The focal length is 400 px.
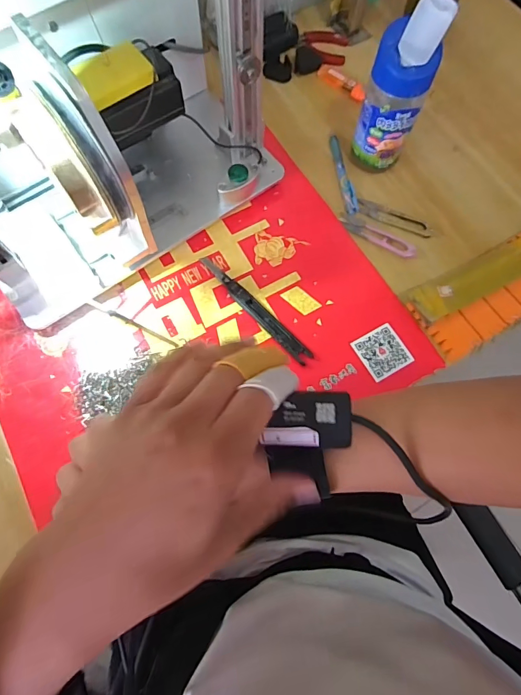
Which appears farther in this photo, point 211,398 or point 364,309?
point 364,309

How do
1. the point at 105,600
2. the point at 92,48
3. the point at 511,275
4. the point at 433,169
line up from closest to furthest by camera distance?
1. the point at 105,600
2. the point at 92,48
3. the point at 511,275
4. the point at 433,169

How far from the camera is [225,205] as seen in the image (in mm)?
478

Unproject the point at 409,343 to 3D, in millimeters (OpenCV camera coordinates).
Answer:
(165, -4, 445)

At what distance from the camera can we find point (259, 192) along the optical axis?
501 millimetres

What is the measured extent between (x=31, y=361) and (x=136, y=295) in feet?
0.43

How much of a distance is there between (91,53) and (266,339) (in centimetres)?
32.9

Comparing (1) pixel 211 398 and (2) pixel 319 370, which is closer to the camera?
(1) pixel 211 398

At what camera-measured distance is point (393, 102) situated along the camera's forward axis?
429 mm

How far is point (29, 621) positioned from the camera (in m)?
0.17

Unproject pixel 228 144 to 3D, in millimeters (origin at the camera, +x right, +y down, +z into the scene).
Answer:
(-37, -238, 469)

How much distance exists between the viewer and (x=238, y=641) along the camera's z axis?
1.143 feet

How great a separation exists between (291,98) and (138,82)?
0.852 feet

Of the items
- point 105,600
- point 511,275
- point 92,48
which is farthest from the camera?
point 511,275

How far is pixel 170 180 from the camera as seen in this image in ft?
1.62

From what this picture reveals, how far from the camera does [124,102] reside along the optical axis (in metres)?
0.39

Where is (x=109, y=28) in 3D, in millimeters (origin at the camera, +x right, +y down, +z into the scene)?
(-152, -321, 404)

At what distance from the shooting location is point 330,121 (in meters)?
0.55

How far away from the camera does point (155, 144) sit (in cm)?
50.7

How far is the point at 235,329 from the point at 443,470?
26.6 centimetres

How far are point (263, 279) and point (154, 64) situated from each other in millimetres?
240

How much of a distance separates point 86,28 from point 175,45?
11.1 centimetres

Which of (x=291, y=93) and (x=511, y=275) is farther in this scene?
(x=291, y=93)
